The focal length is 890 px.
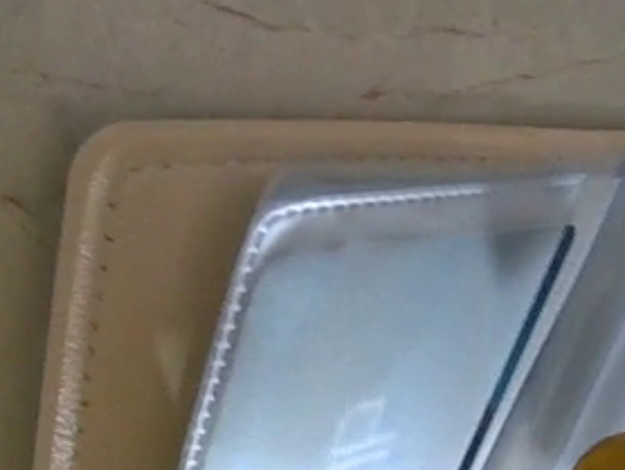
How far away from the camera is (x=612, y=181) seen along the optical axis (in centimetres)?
12.1

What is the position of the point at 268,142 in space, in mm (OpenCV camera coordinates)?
(-4, -9, 89)

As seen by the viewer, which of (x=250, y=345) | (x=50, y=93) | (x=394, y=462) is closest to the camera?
(x=50, y=93)

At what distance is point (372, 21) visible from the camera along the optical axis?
3.56 inches

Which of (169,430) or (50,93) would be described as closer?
(50,93)

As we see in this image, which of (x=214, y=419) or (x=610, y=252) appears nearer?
(x=214, y=419)

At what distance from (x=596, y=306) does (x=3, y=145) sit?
0.09 meters

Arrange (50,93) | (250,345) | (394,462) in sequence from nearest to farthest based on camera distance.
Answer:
(50,93), (250,345), (394,462)

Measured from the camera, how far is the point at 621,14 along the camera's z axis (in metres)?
0.11

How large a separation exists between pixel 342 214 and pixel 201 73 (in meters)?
0.02

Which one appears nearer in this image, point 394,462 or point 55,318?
point 55,318

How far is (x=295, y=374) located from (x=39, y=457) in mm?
30

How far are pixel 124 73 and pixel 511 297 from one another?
0.07 meters

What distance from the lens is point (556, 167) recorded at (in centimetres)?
11.4

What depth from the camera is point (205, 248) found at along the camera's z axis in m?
0.09

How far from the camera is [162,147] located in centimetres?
8.2

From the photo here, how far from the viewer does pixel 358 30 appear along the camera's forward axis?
0.295 feet

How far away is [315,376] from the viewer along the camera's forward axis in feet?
0.34

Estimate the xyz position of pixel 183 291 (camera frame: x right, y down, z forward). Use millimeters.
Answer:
(-13, 6, 89)

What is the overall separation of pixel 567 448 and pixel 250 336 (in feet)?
0.24

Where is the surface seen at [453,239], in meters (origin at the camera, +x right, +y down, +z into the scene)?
(0.017, 0.001, 0.107)

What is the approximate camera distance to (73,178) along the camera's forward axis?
0.260 ft
